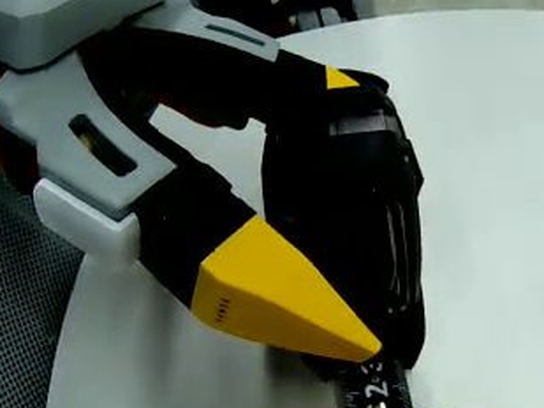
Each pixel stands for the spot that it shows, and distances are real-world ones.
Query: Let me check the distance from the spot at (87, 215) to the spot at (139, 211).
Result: around 1.5cm
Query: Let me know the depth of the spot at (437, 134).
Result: around 22.1cm
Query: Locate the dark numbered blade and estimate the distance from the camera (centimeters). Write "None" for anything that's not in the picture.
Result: (381, 403), 10.1cm
